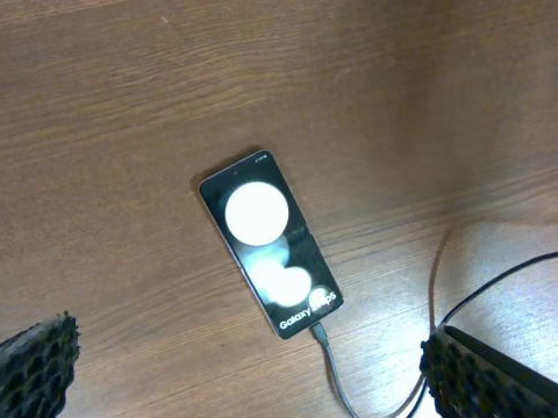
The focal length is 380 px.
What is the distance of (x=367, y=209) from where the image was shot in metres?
0.364

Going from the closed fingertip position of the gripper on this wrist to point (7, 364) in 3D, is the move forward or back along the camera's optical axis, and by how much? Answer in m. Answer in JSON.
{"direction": "back", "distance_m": 0.027}

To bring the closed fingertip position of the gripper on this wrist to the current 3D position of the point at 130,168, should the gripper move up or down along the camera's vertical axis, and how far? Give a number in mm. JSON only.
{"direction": "up", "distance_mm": 68}

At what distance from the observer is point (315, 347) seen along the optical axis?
0.363 m

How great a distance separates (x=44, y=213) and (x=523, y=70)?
1.547 feet

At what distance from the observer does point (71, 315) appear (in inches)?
12.17

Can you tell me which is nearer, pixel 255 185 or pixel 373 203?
pixel 255 185

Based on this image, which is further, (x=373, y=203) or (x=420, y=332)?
(x=420, y=332)

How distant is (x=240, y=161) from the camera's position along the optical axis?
1.066 ft

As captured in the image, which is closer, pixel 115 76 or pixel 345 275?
pixel 115 76

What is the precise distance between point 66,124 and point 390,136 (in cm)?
28.6

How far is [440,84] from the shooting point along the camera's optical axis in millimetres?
371

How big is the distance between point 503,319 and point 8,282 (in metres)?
0.479

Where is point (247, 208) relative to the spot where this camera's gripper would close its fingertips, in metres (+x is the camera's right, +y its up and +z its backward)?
(-0.022, 0.034, -0.233)

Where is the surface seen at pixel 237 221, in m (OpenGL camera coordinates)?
(-0.036, -0.011, -0.327)

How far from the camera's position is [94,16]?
0.297 meters

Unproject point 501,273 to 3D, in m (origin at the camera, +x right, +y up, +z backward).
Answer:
(0.232, -0.068, -0.405)

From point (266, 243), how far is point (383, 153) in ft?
0.458

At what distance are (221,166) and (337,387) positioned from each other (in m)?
0.241

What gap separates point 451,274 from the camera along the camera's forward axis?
0.391 metres

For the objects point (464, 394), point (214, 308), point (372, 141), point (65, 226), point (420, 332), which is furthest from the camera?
point (420, 332)

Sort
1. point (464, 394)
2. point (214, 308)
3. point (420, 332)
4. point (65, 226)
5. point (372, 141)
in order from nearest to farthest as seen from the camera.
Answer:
point (464, 394) < point (65, 226) < point (214, 308) < point (372, 141) < point (420, 332)

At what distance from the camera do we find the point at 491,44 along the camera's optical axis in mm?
381

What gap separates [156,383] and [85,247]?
0.136 metres

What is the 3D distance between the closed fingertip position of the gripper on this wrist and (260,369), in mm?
282

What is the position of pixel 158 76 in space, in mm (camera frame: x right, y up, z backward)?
(-101, 112, -312)

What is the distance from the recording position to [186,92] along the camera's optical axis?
31.8 cm
